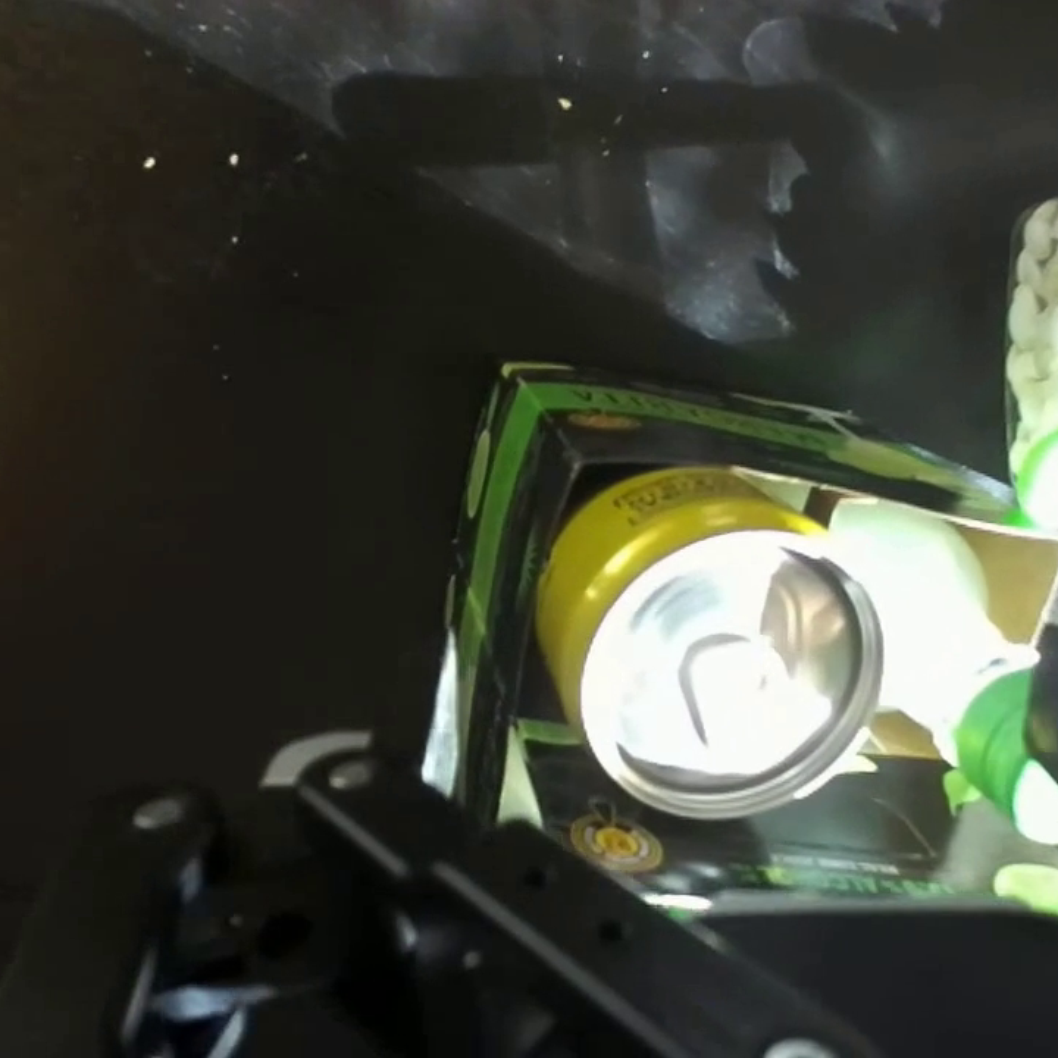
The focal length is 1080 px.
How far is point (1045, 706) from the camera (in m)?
0.156
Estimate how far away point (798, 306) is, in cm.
32.0
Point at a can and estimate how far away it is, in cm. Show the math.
Pixel: (706, 622)
Edge pixels: (606, 489), (806, 790)
Apparent size = sqrt((806 - 606)**2 + (790 - 489)**2) = 361 px
Real size ~ 6.5 cm
Distance = focal length * real size / apparent size = 1080 * 6.5 / 361 = 19.4 cm
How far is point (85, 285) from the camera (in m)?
0.283
